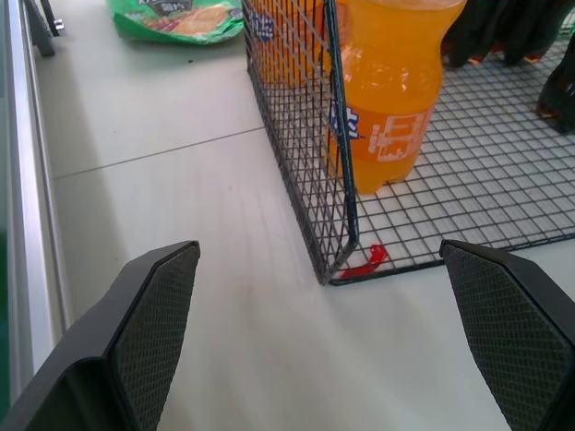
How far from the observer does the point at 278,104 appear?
0.826 feet

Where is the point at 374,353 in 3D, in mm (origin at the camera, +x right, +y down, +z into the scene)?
(42, 67, 176)

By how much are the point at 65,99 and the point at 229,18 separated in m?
0.173

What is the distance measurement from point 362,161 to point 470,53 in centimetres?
20.6

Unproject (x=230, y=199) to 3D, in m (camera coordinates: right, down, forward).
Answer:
(-0.038, -0.010, 0.243)

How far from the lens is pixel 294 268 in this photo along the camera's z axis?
209mm

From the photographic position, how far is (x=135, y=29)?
34.2 cm

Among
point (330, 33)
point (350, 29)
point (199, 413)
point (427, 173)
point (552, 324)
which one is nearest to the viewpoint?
point (552, 324)

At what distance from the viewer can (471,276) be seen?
8.9cm

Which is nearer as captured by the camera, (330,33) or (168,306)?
(168,306)

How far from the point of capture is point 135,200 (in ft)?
0.797

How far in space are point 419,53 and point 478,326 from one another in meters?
0.145

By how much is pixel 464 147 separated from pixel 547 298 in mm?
247

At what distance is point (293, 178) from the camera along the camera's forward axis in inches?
9.39

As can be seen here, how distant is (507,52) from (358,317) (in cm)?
32.3

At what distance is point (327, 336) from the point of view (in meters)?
0.182

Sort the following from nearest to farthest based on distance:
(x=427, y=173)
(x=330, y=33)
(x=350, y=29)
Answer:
(x=330, y=33), (x=350, y=29), (x=427, y=173)

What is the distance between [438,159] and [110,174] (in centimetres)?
24.2

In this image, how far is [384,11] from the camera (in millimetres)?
167

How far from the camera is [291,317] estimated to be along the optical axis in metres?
0.188

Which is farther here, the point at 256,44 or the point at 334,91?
the point at 256,44

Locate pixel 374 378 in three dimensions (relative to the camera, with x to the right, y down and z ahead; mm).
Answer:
(40, 76, 167)

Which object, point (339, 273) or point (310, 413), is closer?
point (310, 413)
